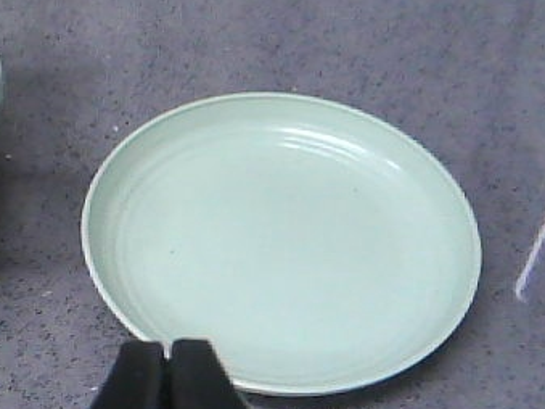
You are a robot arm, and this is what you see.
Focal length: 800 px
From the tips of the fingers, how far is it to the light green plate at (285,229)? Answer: Approx. 30.5 cm.
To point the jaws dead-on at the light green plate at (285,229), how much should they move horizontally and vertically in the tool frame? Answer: 6.4 cm right, 9.4 cm down.
